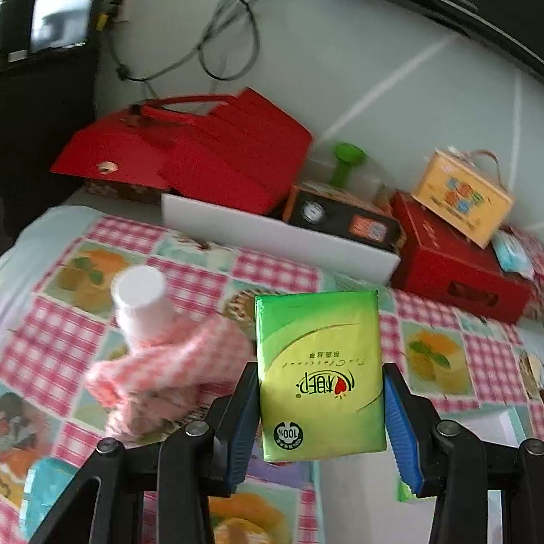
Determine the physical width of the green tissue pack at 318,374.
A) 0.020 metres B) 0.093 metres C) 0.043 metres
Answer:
C
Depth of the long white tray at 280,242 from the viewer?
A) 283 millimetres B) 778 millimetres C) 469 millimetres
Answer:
C
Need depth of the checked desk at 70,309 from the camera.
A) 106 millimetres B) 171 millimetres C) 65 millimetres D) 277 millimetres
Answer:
D
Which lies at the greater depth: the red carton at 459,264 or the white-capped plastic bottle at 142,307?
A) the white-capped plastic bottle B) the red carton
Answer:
B
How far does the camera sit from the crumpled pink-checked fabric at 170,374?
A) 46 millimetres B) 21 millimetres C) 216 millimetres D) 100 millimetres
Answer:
C
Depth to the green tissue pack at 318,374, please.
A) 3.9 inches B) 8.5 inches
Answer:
A
